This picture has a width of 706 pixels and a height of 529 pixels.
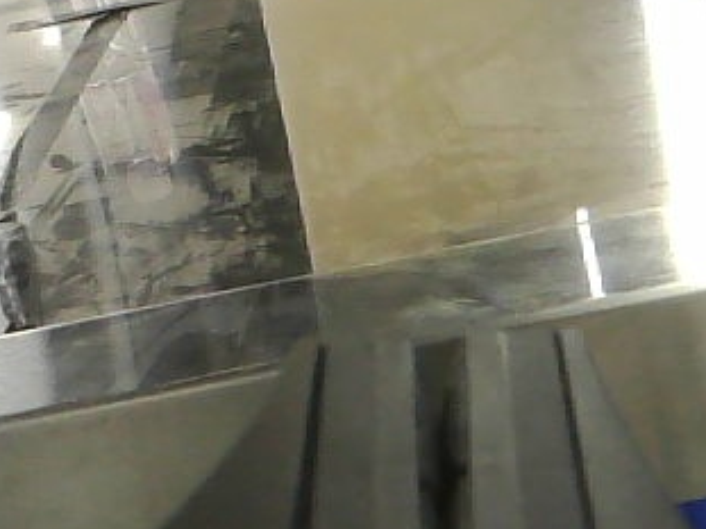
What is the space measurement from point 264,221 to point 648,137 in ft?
0.40

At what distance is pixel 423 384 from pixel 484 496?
0.02 metres

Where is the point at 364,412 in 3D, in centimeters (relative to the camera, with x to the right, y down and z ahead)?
(0.1, 1.2, 9.8)

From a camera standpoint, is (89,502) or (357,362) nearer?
(357,362)

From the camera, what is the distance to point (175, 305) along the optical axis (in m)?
0.28

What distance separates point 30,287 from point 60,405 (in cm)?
9.4

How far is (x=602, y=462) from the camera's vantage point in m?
0.09

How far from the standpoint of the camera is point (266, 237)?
13.16 inches

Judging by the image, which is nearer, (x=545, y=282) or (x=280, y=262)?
(x=545, y=282)

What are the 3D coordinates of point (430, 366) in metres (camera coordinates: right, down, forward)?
(0.007, 0.009, 0.102)

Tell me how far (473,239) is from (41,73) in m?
0.28

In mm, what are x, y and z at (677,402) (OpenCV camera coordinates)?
(71, 30, 244)

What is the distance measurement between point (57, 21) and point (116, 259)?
11.65 inches

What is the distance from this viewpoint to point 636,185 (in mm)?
315

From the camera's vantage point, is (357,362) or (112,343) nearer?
(357,362)

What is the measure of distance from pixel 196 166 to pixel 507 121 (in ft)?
0.35

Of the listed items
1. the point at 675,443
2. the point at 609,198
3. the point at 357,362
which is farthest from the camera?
the point at 609,198

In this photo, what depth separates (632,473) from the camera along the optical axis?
0.291 feet

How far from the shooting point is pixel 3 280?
34.1cm

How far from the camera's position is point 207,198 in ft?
1.20

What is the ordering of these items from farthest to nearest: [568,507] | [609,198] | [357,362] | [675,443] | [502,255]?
1. [609,198]
2. [502,255]
3. [675,443]
4. [357,362]
5. [568,507]

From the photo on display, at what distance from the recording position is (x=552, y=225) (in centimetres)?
30.6

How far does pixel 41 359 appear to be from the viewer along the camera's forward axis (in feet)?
0.88
